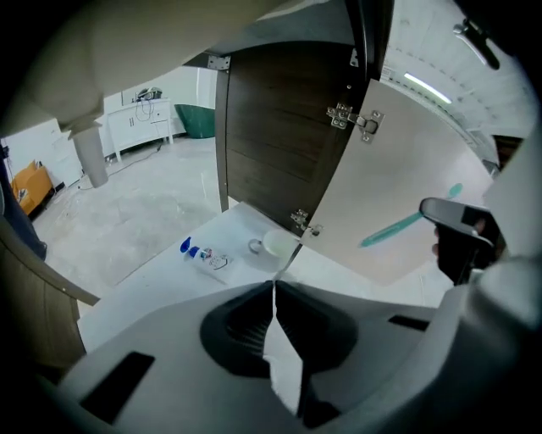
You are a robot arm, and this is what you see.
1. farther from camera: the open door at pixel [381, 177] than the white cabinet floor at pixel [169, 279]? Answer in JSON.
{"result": false}
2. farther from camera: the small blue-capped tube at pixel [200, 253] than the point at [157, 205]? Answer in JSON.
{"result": false}
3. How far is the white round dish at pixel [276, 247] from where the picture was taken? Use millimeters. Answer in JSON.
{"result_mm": 296}
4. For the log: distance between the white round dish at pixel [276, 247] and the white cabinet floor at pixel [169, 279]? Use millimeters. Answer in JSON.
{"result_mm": 289}
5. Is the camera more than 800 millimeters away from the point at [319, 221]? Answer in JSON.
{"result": false}
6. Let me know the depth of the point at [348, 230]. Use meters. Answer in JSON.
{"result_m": 0.302}
